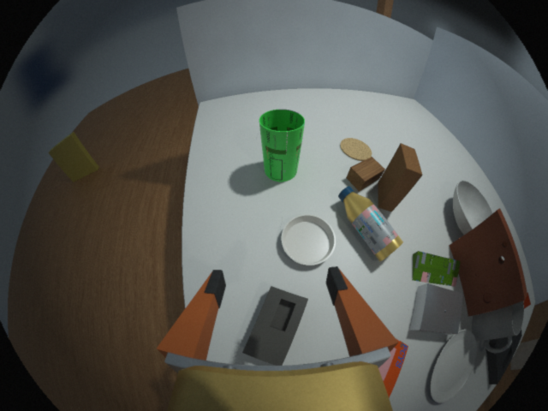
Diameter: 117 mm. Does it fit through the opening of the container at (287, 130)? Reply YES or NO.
NO.
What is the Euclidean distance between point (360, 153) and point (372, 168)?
Roughly 86 mm.
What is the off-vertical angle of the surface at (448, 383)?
Roughly 90 deg.
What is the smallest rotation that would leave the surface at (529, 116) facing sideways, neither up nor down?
Roughly 0 deg.
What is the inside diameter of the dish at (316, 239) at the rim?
Roughly 83 mm.
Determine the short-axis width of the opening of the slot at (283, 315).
Roughly 21 mm.
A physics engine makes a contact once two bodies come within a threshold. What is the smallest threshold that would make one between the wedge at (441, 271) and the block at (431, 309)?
Roughly 10 mm.
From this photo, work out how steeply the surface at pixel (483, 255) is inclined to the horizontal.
Roughly 90 deg.
